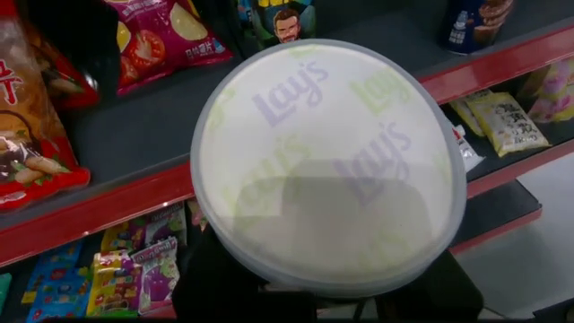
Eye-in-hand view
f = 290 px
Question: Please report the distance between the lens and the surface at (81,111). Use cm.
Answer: 40.1 centimeters

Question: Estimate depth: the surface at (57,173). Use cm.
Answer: 30.9 centimeters

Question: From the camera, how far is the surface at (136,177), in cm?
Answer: 31.1 centimeters

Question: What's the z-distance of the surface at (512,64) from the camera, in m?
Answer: 0.343 meters

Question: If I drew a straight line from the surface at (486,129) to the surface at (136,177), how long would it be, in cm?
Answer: 82.4 centimeters

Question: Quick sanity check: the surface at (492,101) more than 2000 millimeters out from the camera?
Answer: no

